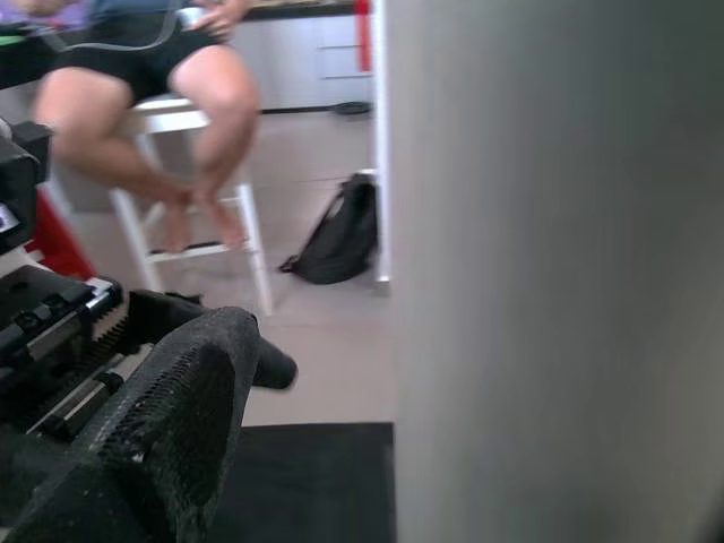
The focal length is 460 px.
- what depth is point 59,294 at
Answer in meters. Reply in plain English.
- Relative to the camera, point 59,294 sits at a depth of 0.171 m.
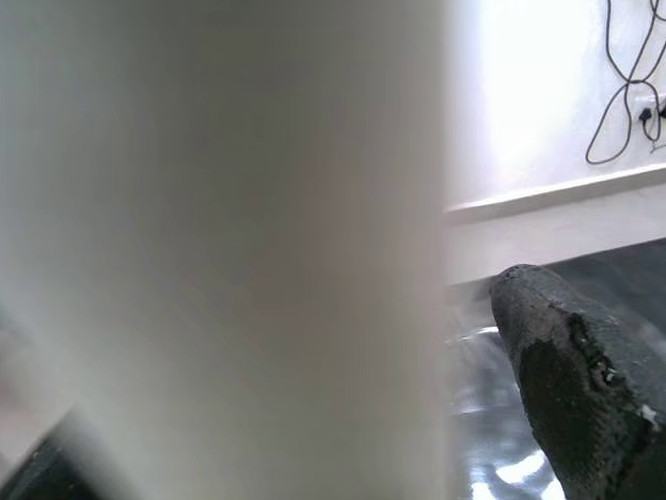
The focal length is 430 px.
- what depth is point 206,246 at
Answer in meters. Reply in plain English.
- Relative to the camera, point 206,246 sits at a depth of 0.072 m.
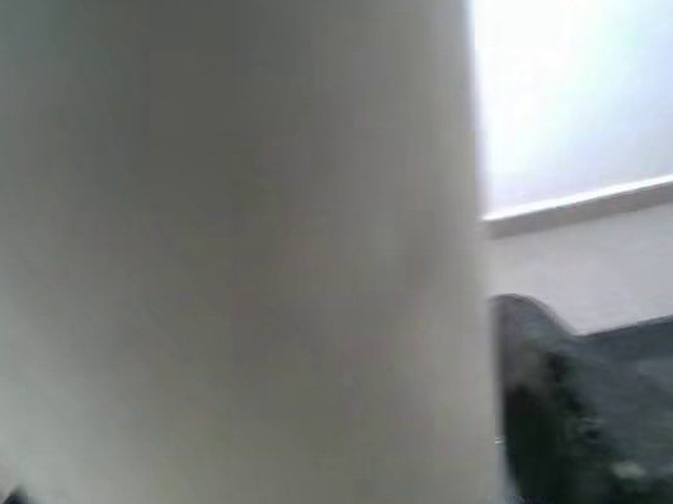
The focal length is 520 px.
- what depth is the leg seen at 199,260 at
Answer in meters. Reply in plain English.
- Relative to the camera, the leg seen at 199,260 sits at a depth of 0.058 m.
